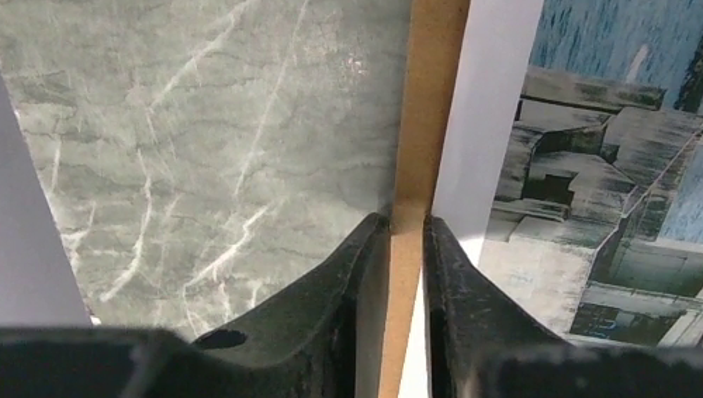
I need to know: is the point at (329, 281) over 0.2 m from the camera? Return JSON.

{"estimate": false}

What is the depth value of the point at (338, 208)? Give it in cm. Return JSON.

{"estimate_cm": 15.8}

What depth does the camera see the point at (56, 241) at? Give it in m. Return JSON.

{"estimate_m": 0.187}

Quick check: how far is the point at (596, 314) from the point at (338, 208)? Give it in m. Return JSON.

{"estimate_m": 0.076}

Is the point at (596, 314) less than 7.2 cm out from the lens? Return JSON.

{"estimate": false}

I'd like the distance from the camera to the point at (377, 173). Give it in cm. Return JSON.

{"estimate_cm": 14.9}

